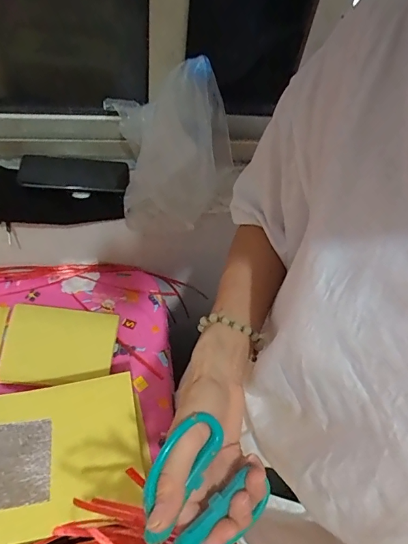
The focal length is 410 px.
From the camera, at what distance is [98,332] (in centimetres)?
64.5

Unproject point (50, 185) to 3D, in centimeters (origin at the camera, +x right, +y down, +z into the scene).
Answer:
(-23.8, -13.4, 63.4)

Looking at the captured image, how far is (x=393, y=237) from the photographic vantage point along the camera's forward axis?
0.688ft

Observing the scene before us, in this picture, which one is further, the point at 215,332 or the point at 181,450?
the point at 215,332

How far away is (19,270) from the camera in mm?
710

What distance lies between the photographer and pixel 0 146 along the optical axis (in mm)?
642

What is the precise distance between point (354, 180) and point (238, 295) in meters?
0.174

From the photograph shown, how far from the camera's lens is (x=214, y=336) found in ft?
1.135

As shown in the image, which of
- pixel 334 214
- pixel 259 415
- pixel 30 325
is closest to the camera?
pixel 334 214

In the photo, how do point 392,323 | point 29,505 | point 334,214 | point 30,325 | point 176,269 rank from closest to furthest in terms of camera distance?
1. point 392,323
2. point 334,214
3. point 29,505
4. point 30,325
5. point 176,269

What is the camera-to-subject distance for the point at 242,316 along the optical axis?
1.217 ft

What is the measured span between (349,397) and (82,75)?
102.4cm

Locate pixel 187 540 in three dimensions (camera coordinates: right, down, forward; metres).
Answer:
(-0.011, 0.183, 0.280)

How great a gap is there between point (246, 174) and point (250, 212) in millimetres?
41

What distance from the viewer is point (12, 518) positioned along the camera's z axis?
1.438 ft

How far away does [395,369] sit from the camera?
0.213 meters

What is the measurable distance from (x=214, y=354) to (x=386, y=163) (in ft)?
0.625

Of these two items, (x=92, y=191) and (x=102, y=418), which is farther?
(x=92, y=191)

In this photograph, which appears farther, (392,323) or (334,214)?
(334,214)

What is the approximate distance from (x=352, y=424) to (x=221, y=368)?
106 millimetres

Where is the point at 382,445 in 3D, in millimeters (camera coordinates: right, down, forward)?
(103, 100, 236)

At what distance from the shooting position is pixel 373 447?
0.799 feet
